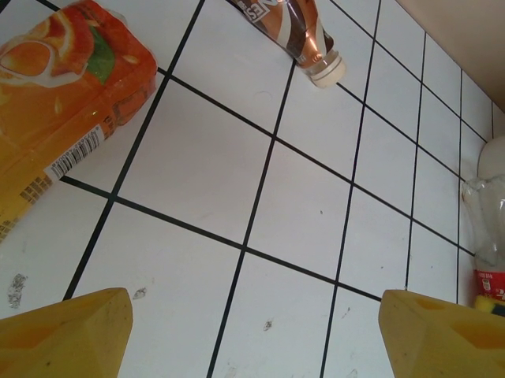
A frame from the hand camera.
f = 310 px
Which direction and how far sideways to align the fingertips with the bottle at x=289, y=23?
0.030 m to the right

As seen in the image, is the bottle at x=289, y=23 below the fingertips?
no

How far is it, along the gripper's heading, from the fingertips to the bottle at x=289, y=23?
~0.224 m

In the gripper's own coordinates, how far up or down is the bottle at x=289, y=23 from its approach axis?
0.083 m up

